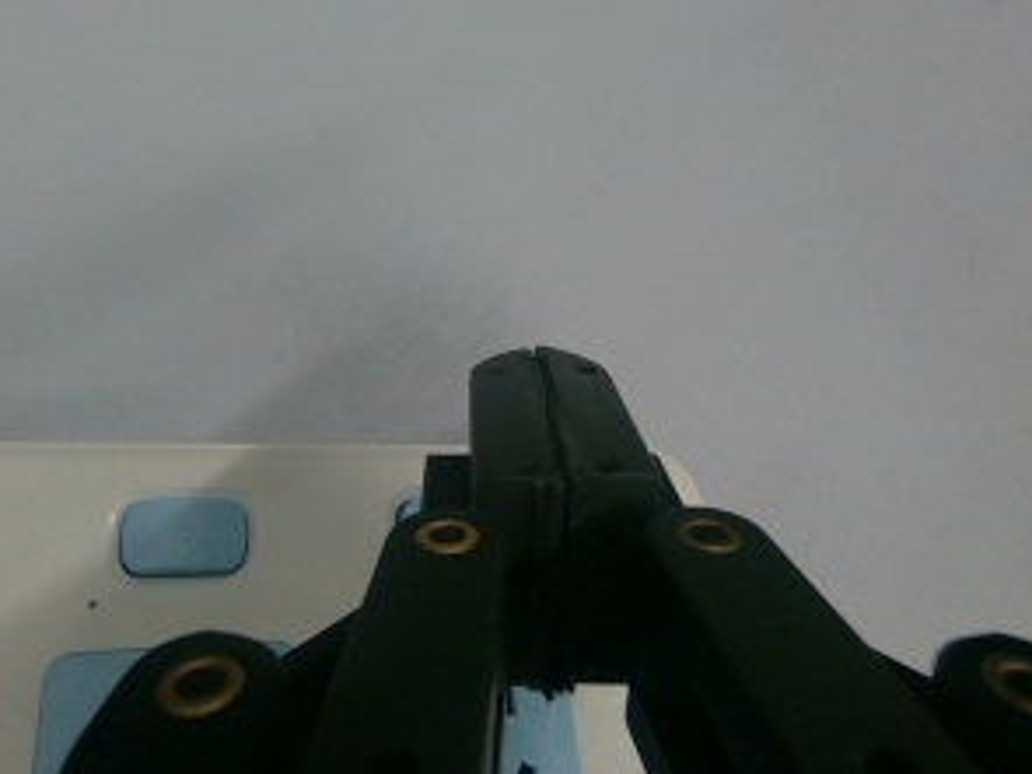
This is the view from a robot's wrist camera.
Input: So how far away from us is the pale blue switch seen at column 187, row 530 in this picture?
Output: 12 cm.
Input: The pale blue switch seen at column 187, row 530 width?
Output: 1 cm.
Input: how long is the thing, the pale blue switch seen at column 187, row 530
Output: 2 cm.
